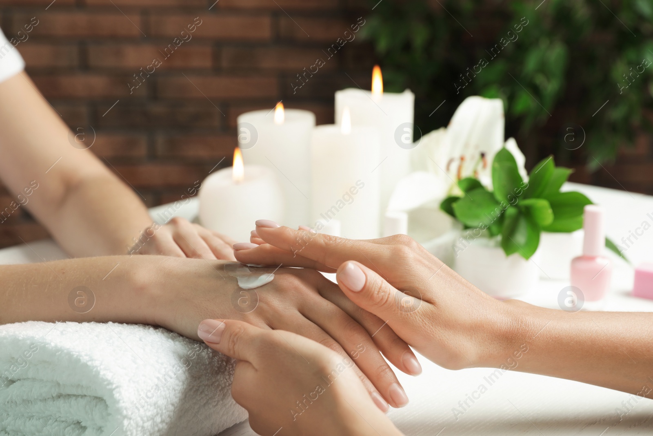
Which sits further from the lens, the point at 158,299 or the white ceramic pot at 496,268?
=> white ceramic pot at 496,268
Which sits further from the lens, the tall white candle at 388,127 or the point at 502,314?
=> tall white candle at 388,127
Which sits further from the lens, the point at 53,212 or the nail polish bottle cap at 594,230?
=> point at 53,212
Give me the range from the camera to the point at 491,134. [millimeters]
=> 760
I want to know how far the white ceramic pot at 496,268 is from the nail polish bottle cap at 594,230. [millimeters]
=> 77
Can you measure the tall white candle at 388,127 to the point at 53,212? [millimeters]
=> 306
